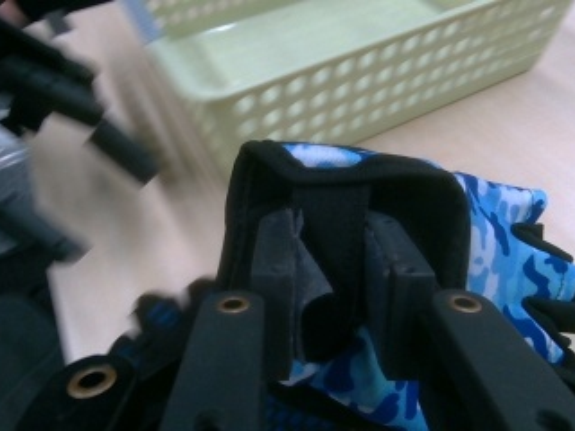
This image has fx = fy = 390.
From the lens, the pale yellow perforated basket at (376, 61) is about 218 mm away.
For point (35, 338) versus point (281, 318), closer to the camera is point (281, 318).
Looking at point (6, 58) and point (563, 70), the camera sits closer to point (6, 58).
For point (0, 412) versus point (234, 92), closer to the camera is point (234, 92).
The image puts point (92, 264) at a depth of 227 mm.
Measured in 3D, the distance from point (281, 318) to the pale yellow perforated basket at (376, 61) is 186 mm.
